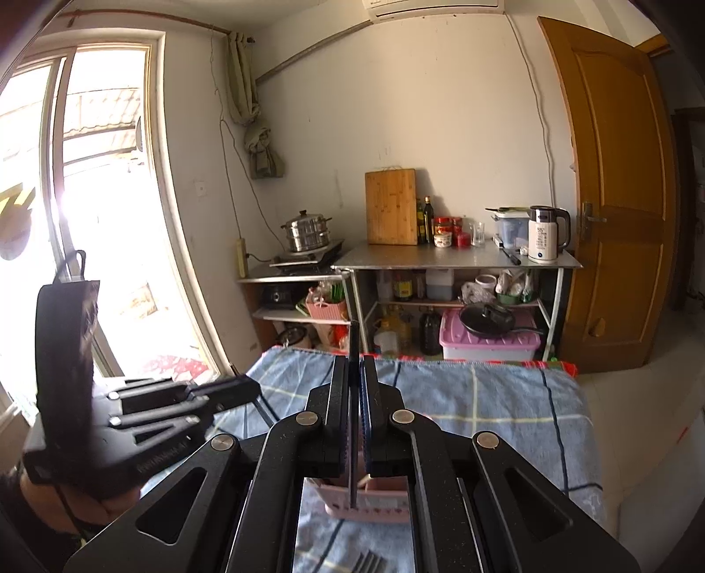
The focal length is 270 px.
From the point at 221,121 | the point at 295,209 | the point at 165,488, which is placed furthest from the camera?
the point at 295,209

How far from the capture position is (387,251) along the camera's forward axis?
4.738ft

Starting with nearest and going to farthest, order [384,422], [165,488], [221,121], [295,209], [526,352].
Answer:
[165,488] → [384,422] → [526,352] → [221,121] → [295,209]

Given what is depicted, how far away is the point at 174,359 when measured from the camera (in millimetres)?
2058

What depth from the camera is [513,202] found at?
1262mm

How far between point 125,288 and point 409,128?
12.951ft

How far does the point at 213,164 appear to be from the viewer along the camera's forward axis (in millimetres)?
1294

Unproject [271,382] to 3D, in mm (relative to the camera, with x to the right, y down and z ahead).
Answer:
(-191, 208, 613)

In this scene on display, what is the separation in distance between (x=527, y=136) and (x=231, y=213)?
1.784 metres

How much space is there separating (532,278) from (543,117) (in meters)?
0.946

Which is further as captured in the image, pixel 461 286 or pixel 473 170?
pixel 461 286

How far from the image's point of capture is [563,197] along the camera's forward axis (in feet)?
3.673

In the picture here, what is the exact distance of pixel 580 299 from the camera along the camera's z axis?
1006 millimetres

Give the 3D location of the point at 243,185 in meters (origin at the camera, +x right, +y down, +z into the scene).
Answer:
(-0.677, -0.696, 1.522)

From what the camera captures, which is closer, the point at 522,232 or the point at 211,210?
the point at 522,232

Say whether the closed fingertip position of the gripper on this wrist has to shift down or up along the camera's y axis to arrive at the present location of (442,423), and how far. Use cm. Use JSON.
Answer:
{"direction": "down", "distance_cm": 18.9}

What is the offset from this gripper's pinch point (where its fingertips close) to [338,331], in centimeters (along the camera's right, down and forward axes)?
(-8.0, 19.2, 159.8)

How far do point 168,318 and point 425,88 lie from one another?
3.633 meters

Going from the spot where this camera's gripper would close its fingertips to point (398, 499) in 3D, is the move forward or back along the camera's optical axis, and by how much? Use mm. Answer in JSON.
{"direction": "forward", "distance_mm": 114}

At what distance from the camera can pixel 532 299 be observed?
1.288 m

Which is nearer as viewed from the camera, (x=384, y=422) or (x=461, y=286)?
(x=384, y=422)

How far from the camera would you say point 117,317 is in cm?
272.8

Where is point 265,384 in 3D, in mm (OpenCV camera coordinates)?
(-204, 213, 606)

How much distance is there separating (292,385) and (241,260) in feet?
3.792

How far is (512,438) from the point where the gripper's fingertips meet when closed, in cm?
40.3

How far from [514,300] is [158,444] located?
5.162ft

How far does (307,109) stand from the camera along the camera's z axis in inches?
57.28
